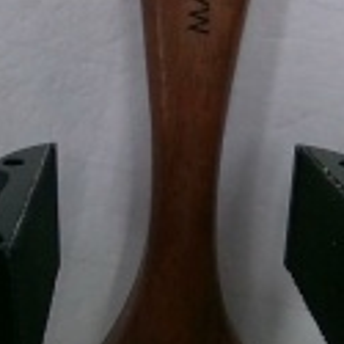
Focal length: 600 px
**Which one's further back, point <295, 34> or point <328, 265>? Reply in plain English.**
Point <295, 34> is further away.

**I need to know which is nearer the camera, point <232, 185> or the spoon seen at <191, 177>. Reply in plain English.**
It's the spoon seen at <191, 177>.

**Does point <1, 26> fall at a range of less than 2 in from the camera? Write 1 for yes and 0 for no.**
0

**Point <72, 182> is how far from the camera (inches)? No need to be exact. Reply in plain English.**
It's 5 in away.

